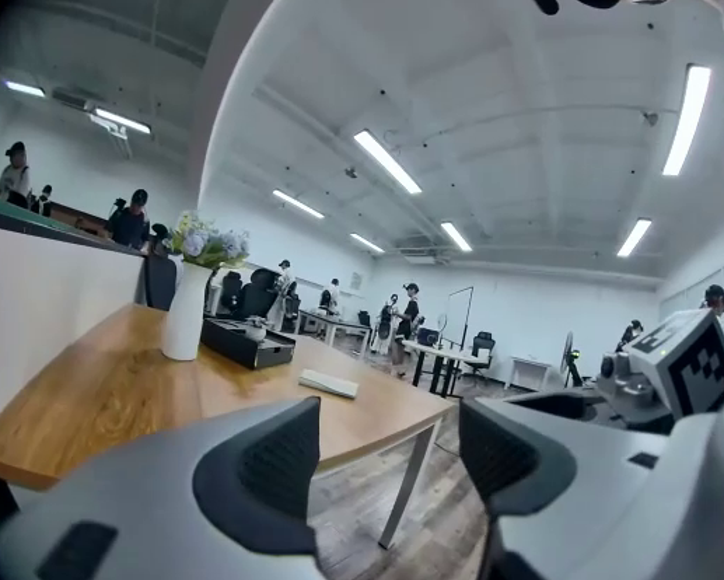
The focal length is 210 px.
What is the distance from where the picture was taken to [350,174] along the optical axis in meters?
2.88

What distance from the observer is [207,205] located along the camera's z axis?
4.04 meters

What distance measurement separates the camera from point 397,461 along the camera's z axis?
122.0cm

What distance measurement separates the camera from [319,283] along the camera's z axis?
588.4cm

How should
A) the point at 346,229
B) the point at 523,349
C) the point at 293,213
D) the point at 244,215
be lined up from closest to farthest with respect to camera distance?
the point at 523,349
the point at 244,215
the point at 293,213
the point at 346,229

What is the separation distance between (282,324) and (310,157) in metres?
3.58

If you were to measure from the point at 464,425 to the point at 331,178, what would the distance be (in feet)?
15.80

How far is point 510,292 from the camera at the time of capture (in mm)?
4299

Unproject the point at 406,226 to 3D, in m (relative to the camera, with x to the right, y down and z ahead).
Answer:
(1.170, -1.712, 5.434)

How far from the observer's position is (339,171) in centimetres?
389.0

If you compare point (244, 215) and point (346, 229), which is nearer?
point (244, 215)

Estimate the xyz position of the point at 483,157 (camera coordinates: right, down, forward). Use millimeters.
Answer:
(1862, -2134, 2718)

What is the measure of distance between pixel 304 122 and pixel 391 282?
4.36 m

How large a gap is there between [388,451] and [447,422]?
37.50 inches

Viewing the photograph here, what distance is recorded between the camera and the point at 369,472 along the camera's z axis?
1.07 metres

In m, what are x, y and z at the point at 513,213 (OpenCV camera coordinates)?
(3.126, -1.657, 3.663)

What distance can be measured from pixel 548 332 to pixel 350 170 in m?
4.96

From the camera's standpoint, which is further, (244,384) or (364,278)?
(364,278)

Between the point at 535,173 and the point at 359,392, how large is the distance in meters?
4.06

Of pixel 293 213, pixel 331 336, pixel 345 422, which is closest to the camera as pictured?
pixel 345 422

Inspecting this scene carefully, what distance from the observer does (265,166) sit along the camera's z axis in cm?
406.8

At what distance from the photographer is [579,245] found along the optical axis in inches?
126.93

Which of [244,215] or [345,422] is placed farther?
[244,215]
